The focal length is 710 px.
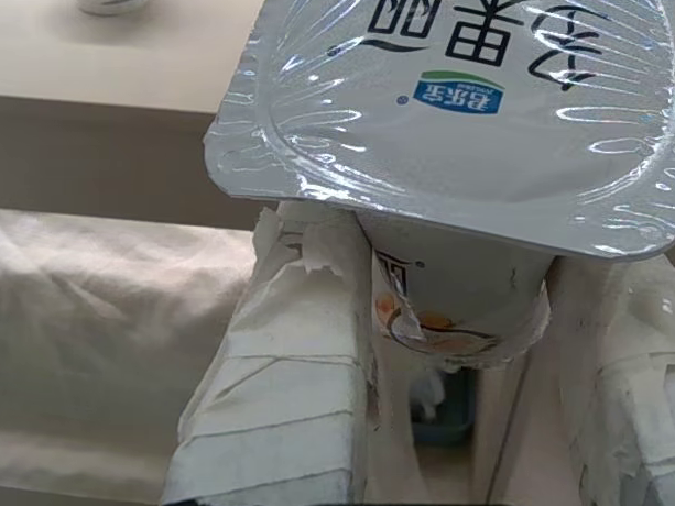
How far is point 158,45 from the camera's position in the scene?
48.0cm

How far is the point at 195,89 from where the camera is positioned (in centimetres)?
44.3

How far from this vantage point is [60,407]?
0.83m

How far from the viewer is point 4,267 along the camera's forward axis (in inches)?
30.95

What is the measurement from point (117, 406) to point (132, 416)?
0.065ft

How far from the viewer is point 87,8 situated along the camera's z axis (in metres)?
0.51

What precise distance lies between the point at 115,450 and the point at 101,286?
18.6 cm

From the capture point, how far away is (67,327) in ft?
2.58

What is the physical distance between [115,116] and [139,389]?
434mm

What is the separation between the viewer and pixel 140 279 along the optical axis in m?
0.77

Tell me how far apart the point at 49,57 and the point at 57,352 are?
1.372 ft

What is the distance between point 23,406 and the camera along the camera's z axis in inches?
32.95

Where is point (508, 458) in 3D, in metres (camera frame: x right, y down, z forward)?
(0.162, 0.193, 0.680)

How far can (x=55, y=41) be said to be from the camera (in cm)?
48.4

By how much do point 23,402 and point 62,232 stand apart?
0.20m

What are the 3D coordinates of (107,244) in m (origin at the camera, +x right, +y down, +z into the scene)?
(-0.243, -0.010, 0.789)

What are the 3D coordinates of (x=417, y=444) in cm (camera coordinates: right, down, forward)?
(9.1, 21.1, 80.7)

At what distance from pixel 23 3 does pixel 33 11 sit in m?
0.02
